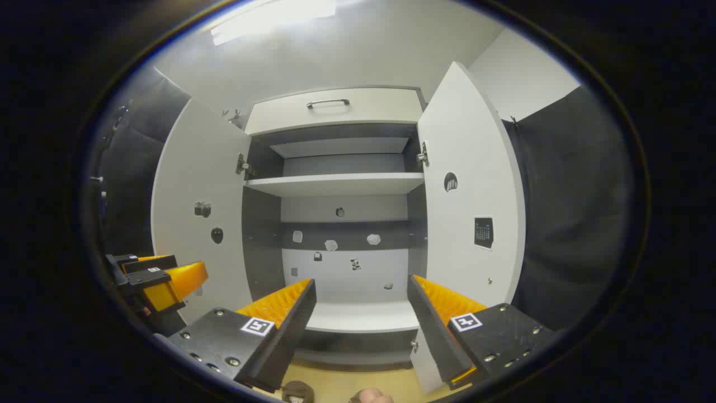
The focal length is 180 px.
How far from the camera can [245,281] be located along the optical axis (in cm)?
36.0

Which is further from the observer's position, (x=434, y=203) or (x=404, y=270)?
(x=404, y=270)

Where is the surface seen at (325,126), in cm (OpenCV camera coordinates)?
(-8.2, -22.5, 40.5)

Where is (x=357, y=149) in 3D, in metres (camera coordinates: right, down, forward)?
(-0.005, -0.222, 0.604)

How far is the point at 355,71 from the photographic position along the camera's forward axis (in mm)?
1282

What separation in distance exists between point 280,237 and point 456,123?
670 mm

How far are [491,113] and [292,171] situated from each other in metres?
0.667

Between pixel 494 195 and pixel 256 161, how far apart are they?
0.561 meters

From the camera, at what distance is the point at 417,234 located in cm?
50.4

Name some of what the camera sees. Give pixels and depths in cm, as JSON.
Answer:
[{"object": "open cabinet", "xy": [341, 184], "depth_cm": 45.1}]

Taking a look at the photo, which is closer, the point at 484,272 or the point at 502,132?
the point at 502,132

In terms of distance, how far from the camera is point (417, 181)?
0.413 meters

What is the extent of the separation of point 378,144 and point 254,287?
633 millimetres

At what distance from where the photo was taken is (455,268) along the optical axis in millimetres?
242

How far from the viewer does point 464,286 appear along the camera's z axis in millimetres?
205

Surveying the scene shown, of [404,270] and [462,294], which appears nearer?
[462,294]

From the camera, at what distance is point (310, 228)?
64.8cm

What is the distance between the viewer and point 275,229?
0.592m
